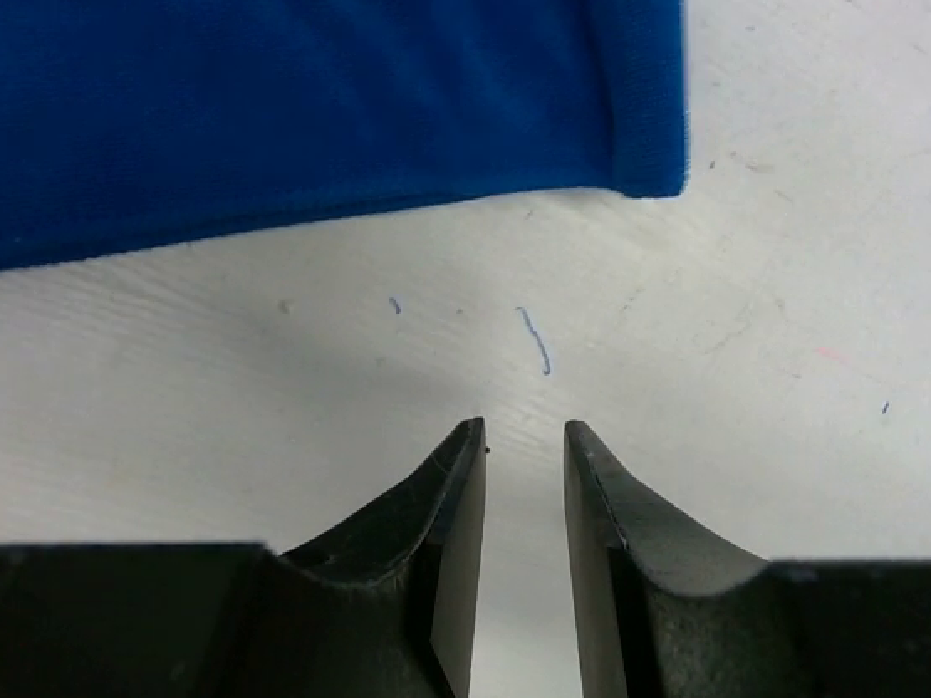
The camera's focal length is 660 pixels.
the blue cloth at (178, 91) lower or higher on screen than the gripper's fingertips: higher
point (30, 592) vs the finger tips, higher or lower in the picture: lower
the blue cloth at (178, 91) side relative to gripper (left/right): left
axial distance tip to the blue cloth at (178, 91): 74 mm
